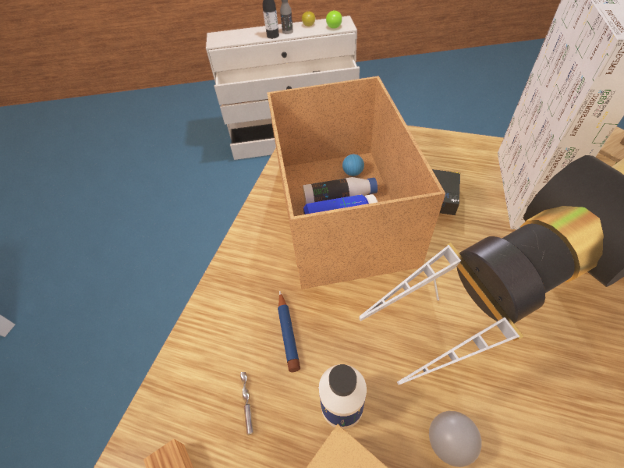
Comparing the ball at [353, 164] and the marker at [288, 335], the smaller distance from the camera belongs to the marker.
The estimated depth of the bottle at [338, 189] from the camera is 0.671 metres.
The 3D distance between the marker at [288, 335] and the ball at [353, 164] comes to 0.352 metres.
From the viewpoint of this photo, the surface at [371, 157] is 0.780 metres away.
